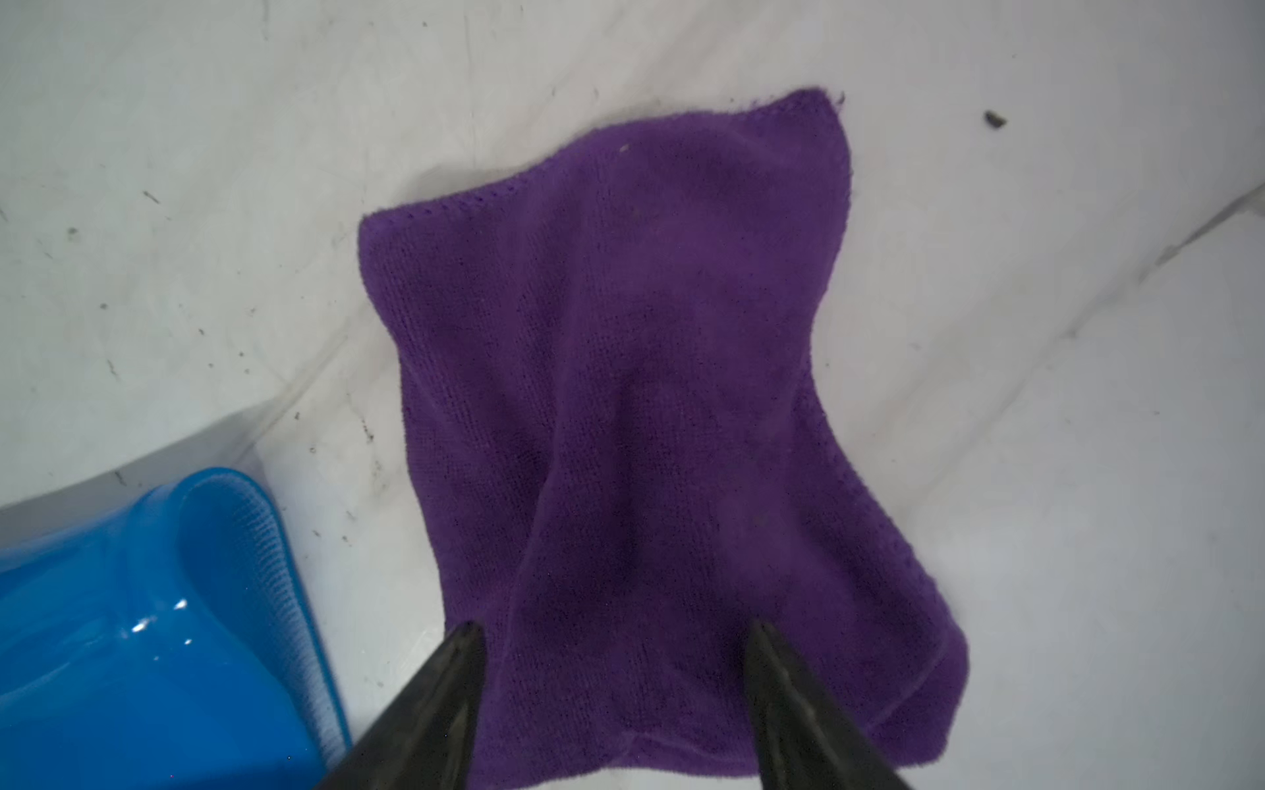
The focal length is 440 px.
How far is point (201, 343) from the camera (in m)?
0.13
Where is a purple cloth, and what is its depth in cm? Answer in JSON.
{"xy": [577, 503], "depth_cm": 10.0}
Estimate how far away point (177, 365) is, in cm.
13.1
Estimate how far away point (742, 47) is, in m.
0.11
